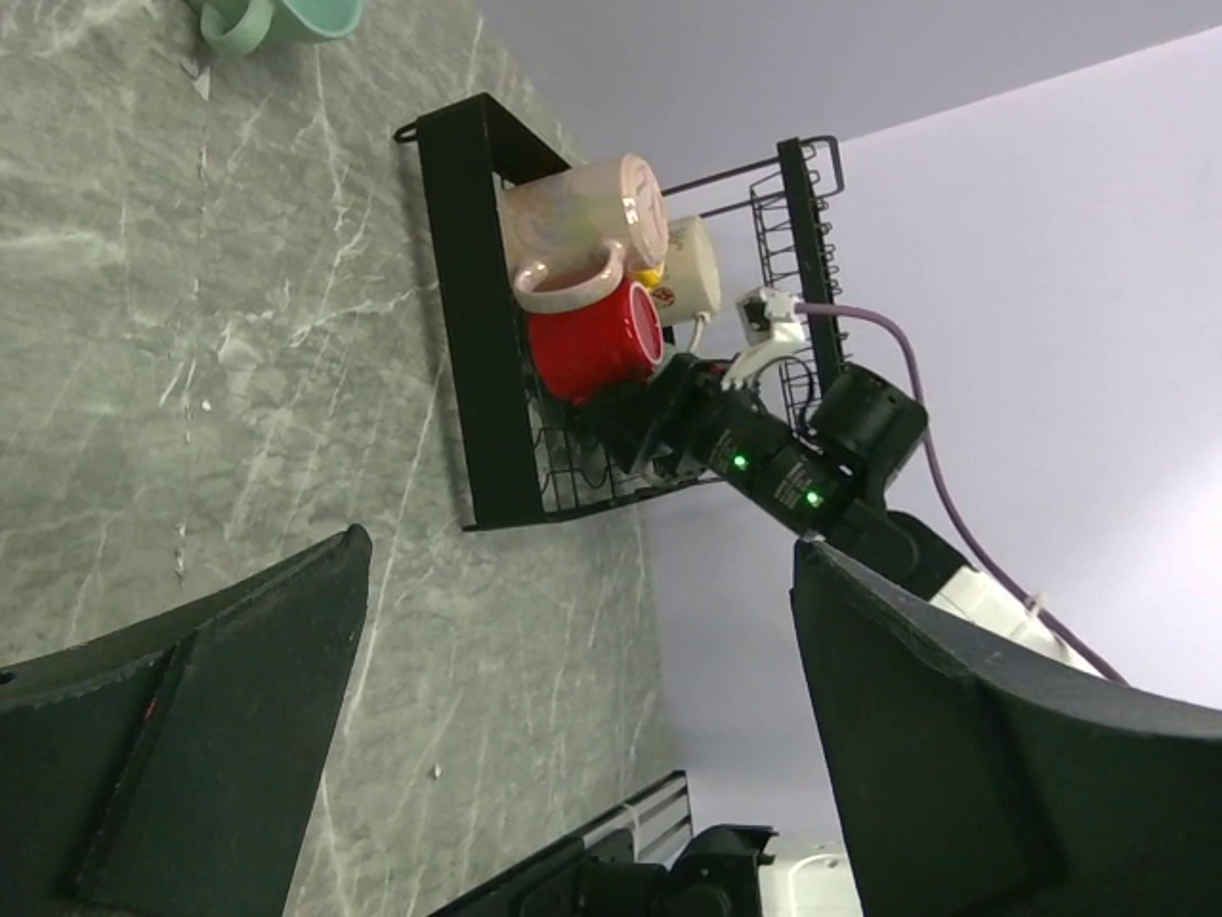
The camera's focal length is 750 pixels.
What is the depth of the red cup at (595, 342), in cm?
62.4
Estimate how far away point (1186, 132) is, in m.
0.77
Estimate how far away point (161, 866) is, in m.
0.08
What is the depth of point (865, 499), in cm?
47.7
